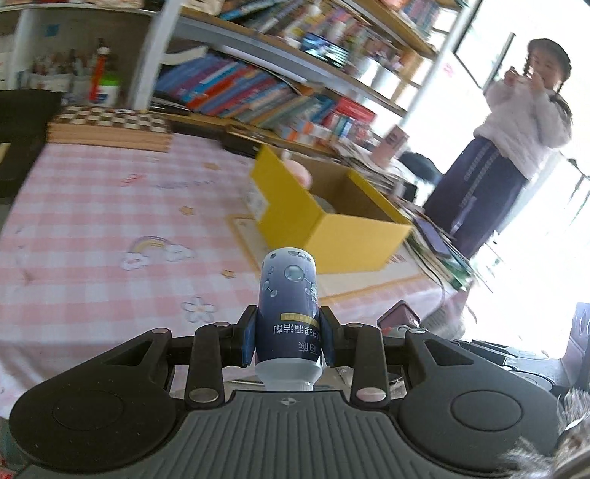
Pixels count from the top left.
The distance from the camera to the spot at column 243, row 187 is 586 millimetres.
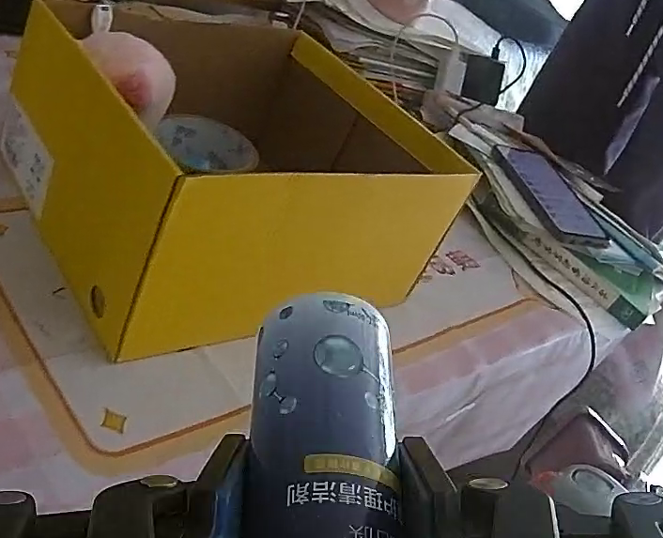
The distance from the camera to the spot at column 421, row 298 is 536 millimetres.
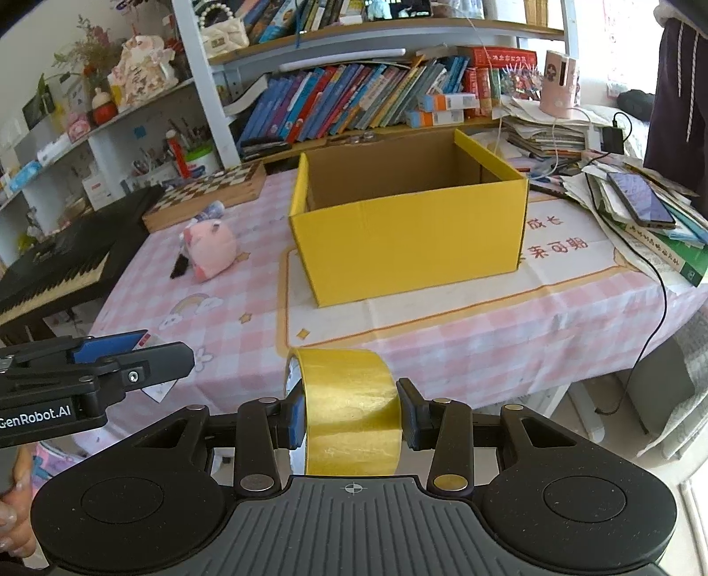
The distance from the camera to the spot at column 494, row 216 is 302 millimetres.
